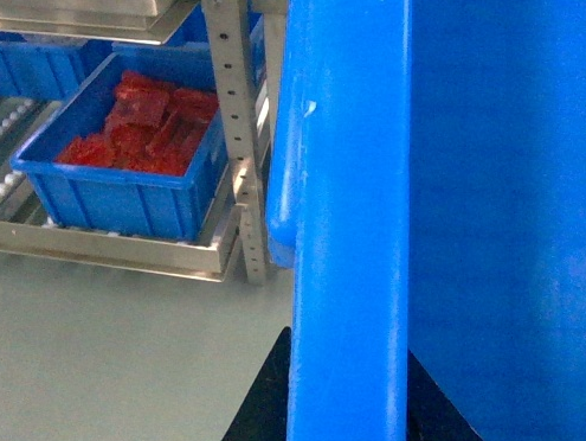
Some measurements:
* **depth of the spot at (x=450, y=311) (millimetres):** 210
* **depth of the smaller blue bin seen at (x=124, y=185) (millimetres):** 892
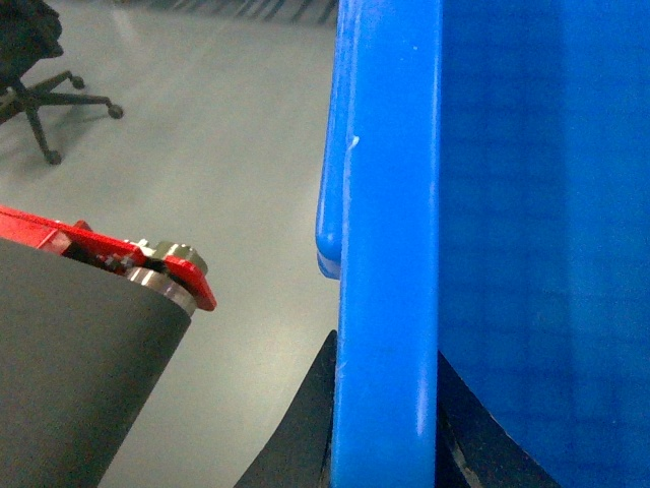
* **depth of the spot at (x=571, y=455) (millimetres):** 195
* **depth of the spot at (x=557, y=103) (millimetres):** 231
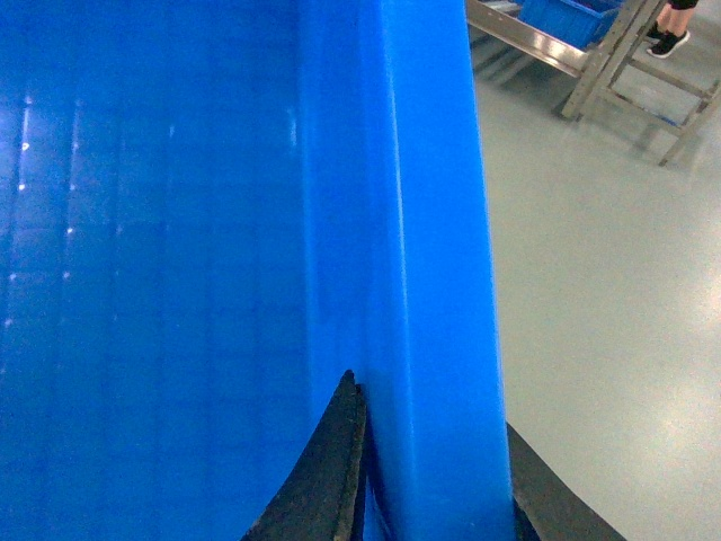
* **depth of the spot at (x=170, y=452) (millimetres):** 197
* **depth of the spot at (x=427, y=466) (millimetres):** 66
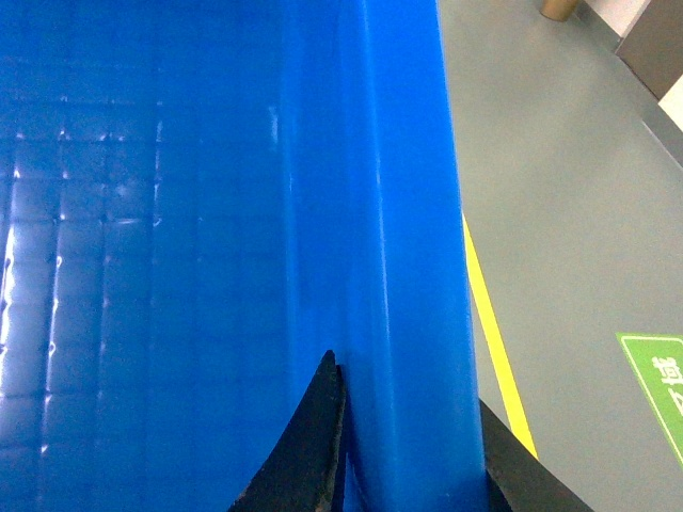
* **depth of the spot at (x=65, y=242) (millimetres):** 206
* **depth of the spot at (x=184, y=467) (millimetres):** 194
